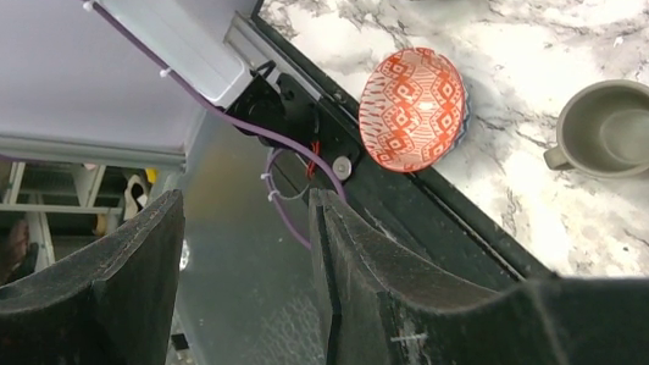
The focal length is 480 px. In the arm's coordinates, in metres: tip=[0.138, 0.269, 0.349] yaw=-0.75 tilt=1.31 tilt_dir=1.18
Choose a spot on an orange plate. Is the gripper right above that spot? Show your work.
Orange plate: at (411, 110)
Going straight down, the gripper lands at: (627, 233)
Offset right in the image ~ -0.161 m
Offset up in the image ~ 0.135 m
Image right, in the arm's axes = (cos(yaw), sin(yaw)) = (cos(-0.75), sin(-0.75)) = (0.732, -0.682)
Image up, in the arm's axes = (-sin(yaw), cos(yaw)) = (0.682, 0.732)
Move = offset right * image right + offset up * image up = -0.161 * (0.732, -0.682) + 0.135 * (0.682, 0.732) = (-0.026, 0.209) m
Goal = tip + move = (0.138, 0.269) + (-0.026, 0.209) = (0.112, 0.478) m
Length of the move = sqrt((-0.026)**2 + 0.209**2) = 0.211 m
Lined up (within 0.02 m)? 0.211 >= 0.02, so no
